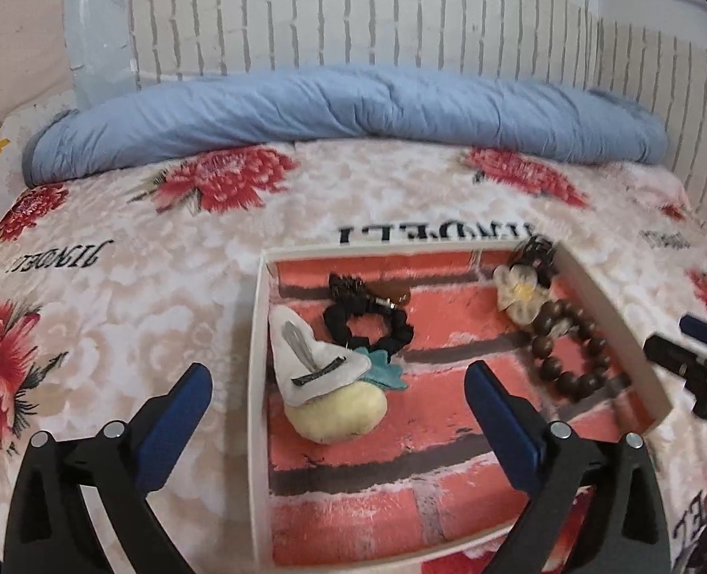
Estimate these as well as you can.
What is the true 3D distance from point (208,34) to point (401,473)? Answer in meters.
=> Roughly 1.166 m
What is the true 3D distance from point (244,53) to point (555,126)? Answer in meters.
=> Roughly 0.948 m
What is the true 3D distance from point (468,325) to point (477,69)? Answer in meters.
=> Roughly 1.076 m
